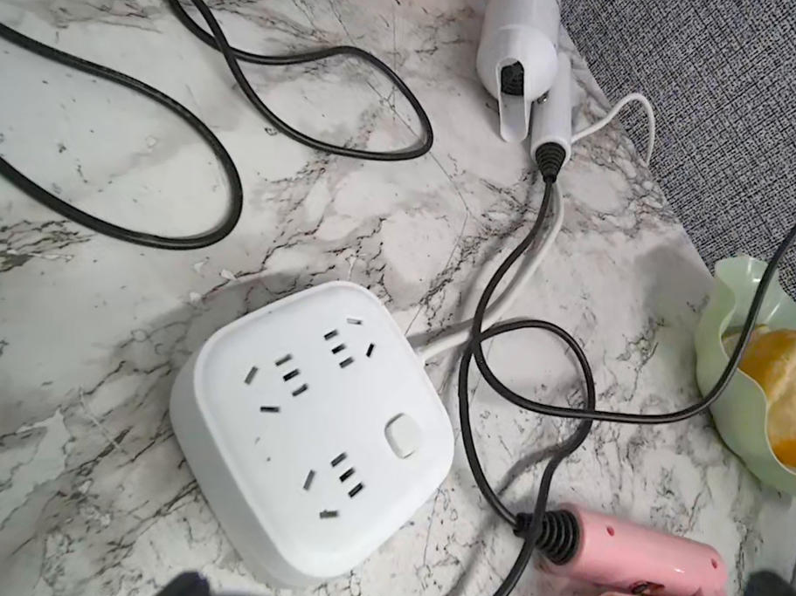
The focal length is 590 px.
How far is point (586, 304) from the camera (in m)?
0.43
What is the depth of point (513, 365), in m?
0.35
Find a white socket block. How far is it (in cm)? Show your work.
Location: (304, 407)
Edge pixels: (249, 314), (377, 547)
Span in pixels = √((377 − 249)² + (547 − 314)²) = 266 px
Actual span ≈ 9.4 cm
Distance from the camera = focal length × actual span / span in pixels = 590 × 9.4 / 266 = 20.8 cm
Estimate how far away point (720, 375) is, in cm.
43.6
